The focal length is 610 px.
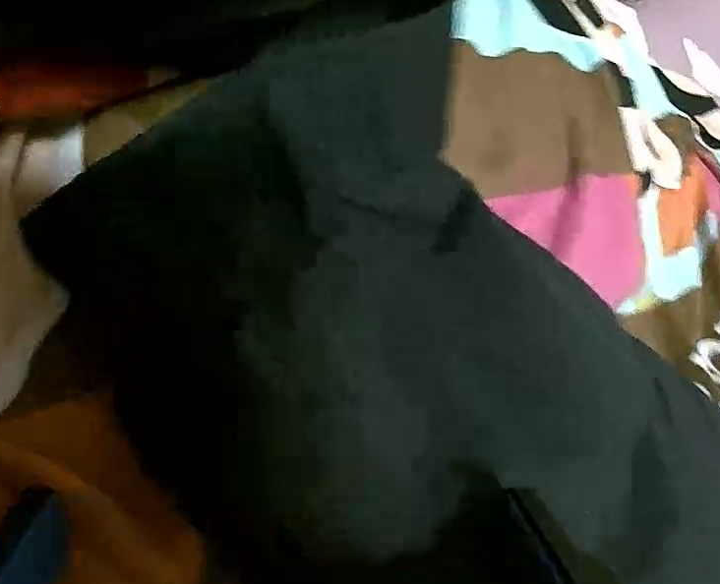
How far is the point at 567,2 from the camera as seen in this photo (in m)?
0.356

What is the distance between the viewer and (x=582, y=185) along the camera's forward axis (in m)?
0.271

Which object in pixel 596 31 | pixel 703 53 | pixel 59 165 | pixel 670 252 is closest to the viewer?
pixel 59 165

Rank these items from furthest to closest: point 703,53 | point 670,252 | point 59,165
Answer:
point 703,53, point 670,252, point 59,165

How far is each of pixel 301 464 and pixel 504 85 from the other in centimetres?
21.5

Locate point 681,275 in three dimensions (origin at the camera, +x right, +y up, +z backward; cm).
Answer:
(26.0, 1.6, -43.6)

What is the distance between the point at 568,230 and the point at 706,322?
266 millimetres

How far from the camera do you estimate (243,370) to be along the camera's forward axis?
11.1cm

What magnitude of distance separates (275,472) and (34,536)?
1.82 inches

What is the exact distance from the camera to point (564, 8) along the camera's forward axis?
347mm

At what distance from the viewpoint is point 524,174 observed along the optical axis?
0.826 ft

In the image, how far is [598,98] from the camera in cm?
31.7

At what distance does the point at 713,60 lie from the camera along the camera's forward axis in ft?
3.099

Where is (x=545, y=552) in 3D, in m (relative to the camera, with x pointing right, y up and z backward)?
(0.032, -0.042, -0.091)

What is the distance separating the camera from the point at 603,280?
0.854 ft

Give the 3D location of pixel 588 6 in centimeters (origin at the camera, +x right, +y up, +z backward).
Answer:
(17.3, 20.8, -38.4)

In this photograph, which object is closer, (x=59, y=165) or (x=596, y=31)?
(x=59, y=165)

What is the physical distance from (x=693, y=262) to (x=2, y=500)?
51.7 centimetres

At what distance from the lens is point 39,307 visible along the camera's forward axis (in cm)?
11.3

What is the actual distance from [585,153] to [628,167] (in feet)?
0.163

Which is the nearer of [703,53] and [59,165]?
[59,165]

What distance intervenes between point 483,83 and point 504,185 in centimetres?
5.0
